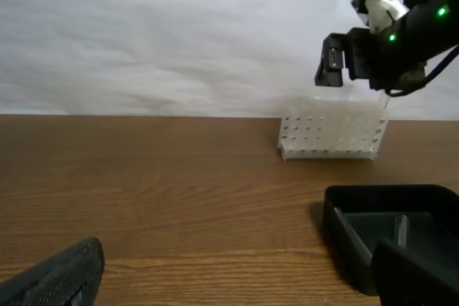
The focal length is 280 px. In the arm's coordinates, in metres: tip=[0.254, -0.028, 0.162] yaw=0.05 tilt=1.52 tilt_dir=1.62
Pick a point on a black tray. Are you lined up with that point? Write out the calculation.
Black tray: pixel (417, 215)
Where the gripper would land, going straight down: below the image
Error right in the image ≈ 0.259 m
Error up in the image ≈ 0.229 m
Image right, in the arm's axes = (cos(yaw), sin(yaw)) = (cos(0.05), sin(0.05)) = (0.999, 0.050)
Image up, in the arm's axes = (-sin(yaw), cos(yaw)) = (-0.050, 0.999)
Move = error right * image right + error up * image up = 0.259 * (0.999, 0.050) + 0.229 * (-0.050, 0.999) = (0.247, 0.242) m
Target = tip + move = (0.254, -0.028) + (0.247, 0.242) = (0.501, 0.214) m
Distance to move = sqrt(0.247^2 + 0.242^2) = 0.346 m
Lined up (within 0.02 m)? 0.346 >= 0.02, so no
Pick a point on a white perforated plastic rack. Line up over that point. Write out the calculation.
White perforated plastic rack: pixel (331, 128)
Where the gripper would land, going straight down: below the image
Error right in the image ≈ 0.162 m
Error up in the image ≈ 0.373 m
Image right, in the arm's axes = (cos(yaw), sin(yaw)) = (cos(0.05), sin(0.05)) = (0.999, 0.050)
Image up, in the arm's axes = (-sin(yaw), cos(yaw)) = (-0.050, 0.999)
Move = error right * image right + error up * image up = 0.162 * (0.999, 0.050) + 0.373 * (-0.050, 0.999) = (0.143, 0.381) m
Target = tip + move = (0.254, -0.028) + (0.143, 0.381) = (0.397, 0.353) m
Distance to move = sqrt(0.143^2 + 0.381^2) = 0.407 m
Lined up before the move (within 0.02 m)? 0.407 >= 0.02, so no
